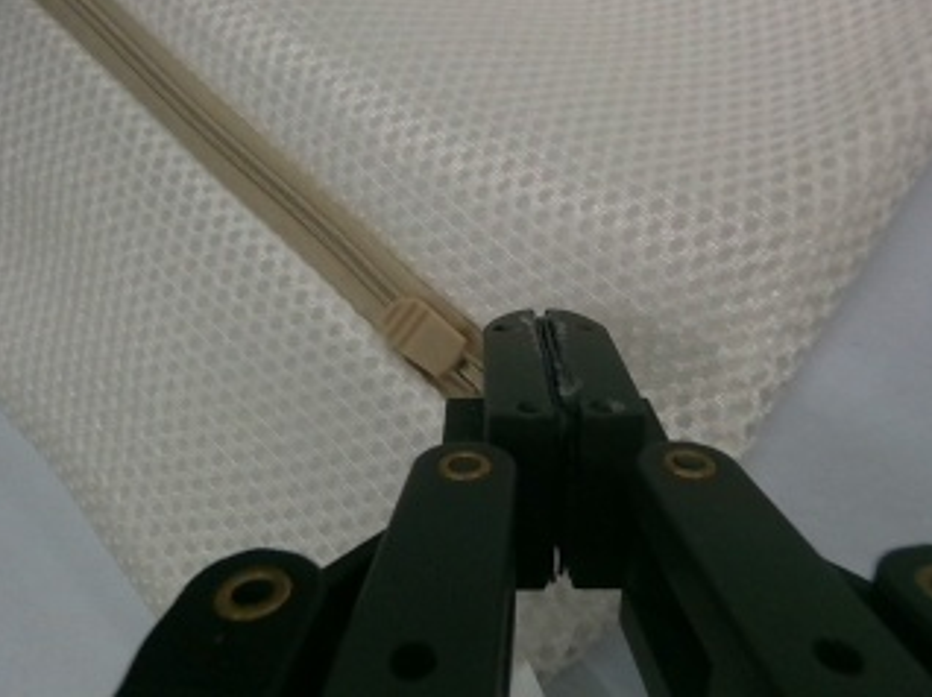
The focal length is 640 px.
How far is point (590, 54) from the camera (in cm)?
13.9
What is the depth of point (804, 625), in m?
0.048
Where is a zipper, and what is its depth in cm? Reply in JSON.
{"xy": [235, 171], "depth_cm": 13.9}
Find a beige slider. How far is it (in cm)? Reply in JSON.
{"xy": [423, 335], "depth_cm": 10.9}
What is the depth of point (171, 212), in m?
0.138
